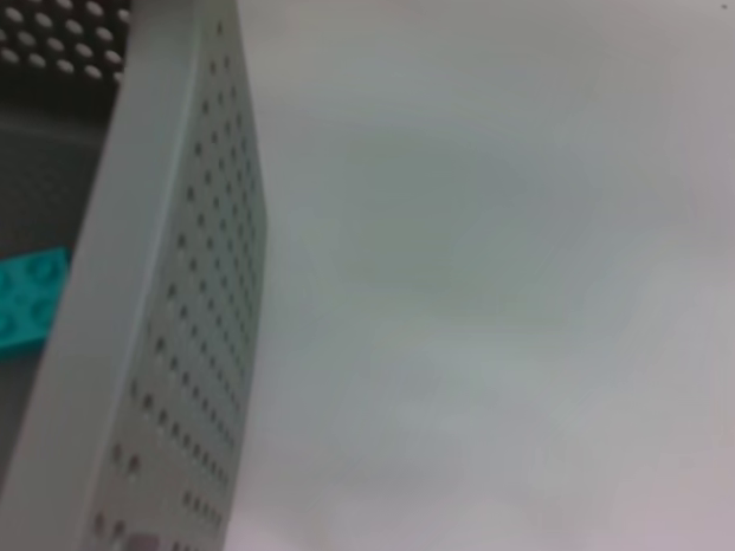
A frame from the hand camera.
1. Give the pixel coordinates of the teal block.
(21, 312)
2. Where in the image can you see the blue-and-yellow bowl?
No blue-and-yellow bowl visible
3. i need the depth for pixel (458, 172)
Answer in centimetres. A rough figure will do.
About 28 centimetres
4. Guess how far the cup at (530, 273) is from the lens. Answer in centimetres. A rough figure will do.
No cup visible
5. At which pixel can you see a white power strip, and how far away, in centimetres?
No white power strip in view
